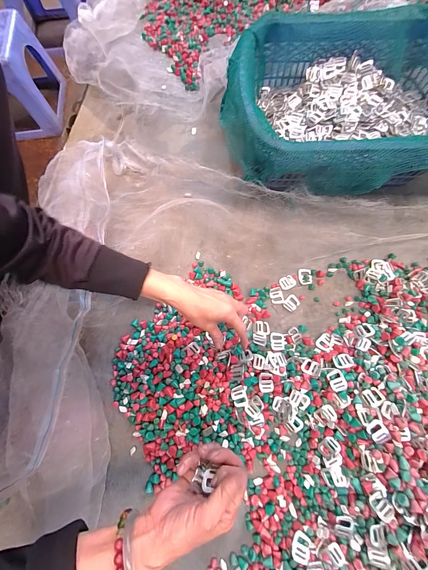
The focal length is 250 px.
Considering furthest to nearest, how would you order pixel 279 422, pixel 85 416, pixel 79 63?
pixel 79 63 > pixel 279 422 > pixel 85 416

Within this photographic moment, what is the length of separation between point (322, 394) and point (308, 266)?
24.5 centimetres

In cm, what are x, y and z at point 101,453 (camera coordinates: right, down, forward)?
(-17.0, 25.5, 37.5)

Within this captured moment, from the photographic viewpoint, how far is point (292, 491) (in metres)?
0.398

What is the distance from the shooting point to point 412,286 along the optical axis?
1.628 ft

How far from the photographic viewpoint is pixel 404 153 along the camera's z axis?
425 mm

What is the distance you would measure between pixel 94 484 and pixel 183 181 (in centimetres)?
55.8

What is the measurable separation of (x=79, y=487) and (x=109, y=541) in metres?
0.128

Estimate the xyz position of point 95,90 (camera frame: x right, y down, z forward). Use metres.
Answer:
(-0.312, -0.514, 0.652)

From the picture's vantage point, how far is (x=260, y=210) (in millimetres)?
553

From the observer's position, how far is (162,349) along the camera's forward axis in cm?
44.7

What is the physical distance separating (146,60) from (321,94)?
19.67 inches

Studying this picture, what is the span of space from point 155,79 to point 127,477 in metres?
0.924

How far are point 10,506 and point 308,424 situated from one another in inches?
20.11

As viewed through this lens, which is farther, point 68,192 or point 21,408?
point 68,192

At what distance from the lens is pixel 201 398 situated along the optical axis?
42.7cm

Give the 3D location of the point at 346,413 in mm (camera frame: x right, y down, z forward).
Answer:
(218, 212, 408)

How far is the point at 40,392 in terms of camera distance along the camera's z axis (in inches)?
13.04

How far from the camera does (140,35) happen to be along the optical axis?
0.729 m

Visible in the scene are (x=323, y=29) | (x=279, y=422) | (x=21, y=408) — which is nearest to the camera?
(x=21, y=408)

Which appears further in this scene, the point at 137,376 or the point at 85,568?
the point at 137,376

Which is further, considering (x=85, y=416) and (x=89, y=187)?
(x=89, y=187)

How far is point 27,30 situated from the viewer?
2.315 ft
